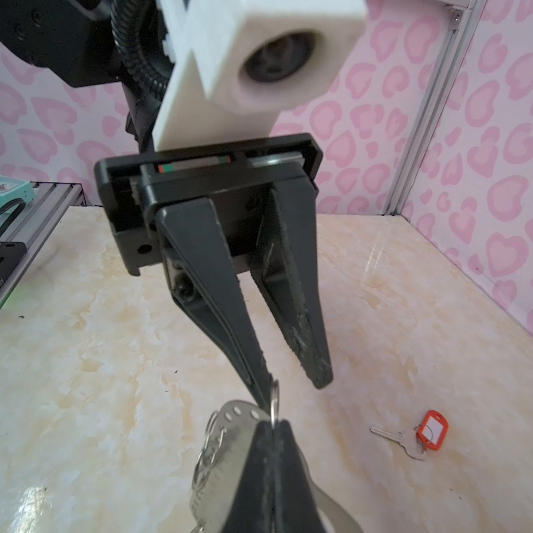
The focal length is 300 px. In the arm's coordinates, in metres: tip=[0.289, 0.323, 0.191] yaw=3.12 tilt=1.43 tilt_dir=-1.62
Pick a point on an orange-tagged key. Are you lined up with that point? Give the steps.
Orange-tagged key: pixel (419, 433)
Going straight down, the gripper lands: below the image
Offset right in the image ≈ 0.175 m
Offset up in the image ≈ 0.103 m
Image right, in the arm's axes = (cos(yaw), sin(yaw)) = (cos(3.12), sin(3.12)) = (-1.000, 0.022)
Image up, in the arm's axes = (-sin(yaw), cos(yaw)) = (-0.022, -1.000)
Move = offset right × image right + offset up × image up = 0.175 × (-1.000, 0.022) + 0.103 × (-0.022, -1.000) = (-0.177, -0.099) m
Target = tip + move = (0.289, 0.323) + (-0.177, -0.099) = (0.112, 0.224) m
Length of the move = √((-0.177)² + (-0.099)²) = 0.203 m
Lined up (within 0.02 m)? 0.203 ≥ 0.02, so no
